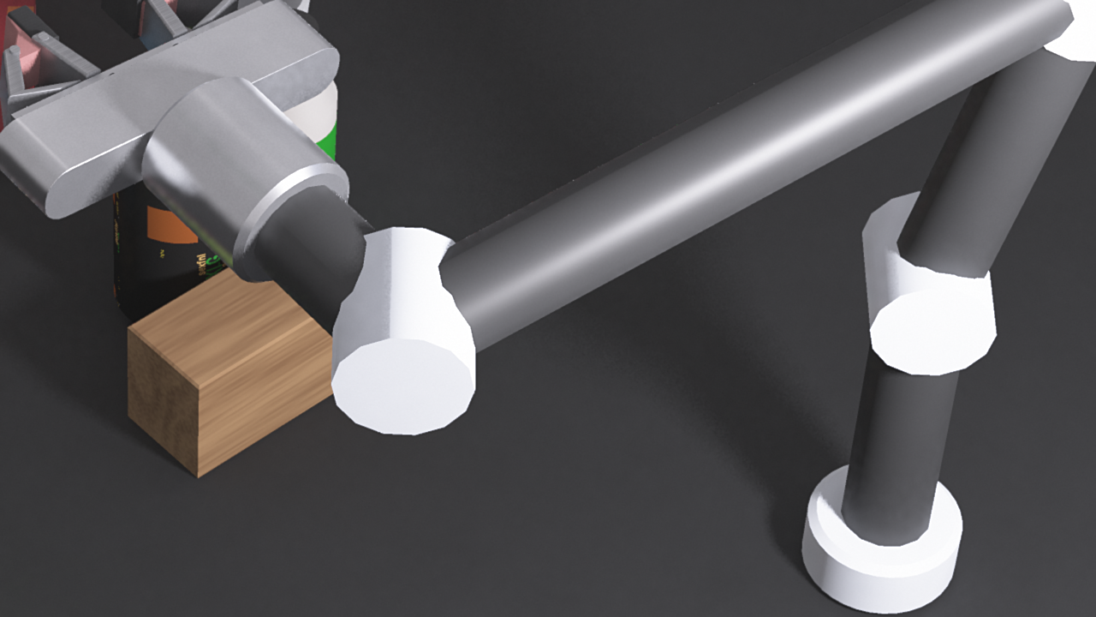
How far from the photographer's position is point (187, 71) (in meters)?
1.837

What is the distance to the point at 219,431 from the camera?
7.016ft

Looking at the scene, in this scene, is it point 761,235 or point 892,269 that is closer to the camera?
point 892,269

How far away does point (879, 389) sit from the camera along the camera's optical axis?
80.07 inches

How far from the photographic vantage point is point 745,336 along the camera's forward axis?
88.31 inches

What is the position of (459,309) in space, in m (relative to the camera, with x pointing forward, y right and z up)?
(1.755, -0.036, -0.001)

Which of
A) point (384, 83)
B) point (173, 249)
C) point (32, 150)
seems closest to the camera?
point (32, 150)

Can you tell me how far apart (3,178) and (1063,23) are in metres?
0.675

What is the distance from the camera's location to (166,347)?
212.0 cm

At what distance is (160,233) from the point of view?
215.6 centimetres

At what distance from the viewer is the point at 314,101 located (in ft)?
7.159

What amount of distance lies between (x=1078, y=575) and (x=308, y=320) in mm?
399

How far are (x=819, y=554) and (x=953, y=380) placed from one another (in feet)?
0.427

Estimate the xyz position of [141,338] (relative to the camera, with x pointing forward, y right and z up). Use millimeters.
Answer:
(2124, -198, -14)

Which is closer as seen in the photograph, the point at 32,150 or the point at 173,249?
the point at 32,150

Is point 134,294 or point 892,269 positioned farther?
point 134,294

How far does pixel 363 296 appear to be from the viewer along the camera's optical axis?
1.751 meters

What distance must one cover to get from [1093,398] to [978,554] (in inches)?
5.03

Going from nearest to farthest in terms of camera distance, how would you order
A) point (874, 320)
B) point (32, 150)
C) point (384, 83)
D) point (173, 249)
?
1. point (32, 150)
2. point (874, 320)
3. point (173, 249)
4. point (384, 83)

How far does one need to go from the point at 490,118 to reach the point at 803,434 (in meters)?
0.272

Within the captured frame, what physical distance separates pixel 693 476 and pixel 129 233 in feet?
1.004

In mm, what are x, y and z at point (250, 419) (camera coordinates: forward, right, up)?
(2153, -147, -55)

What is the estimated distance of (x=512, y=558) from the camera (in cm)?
212.9
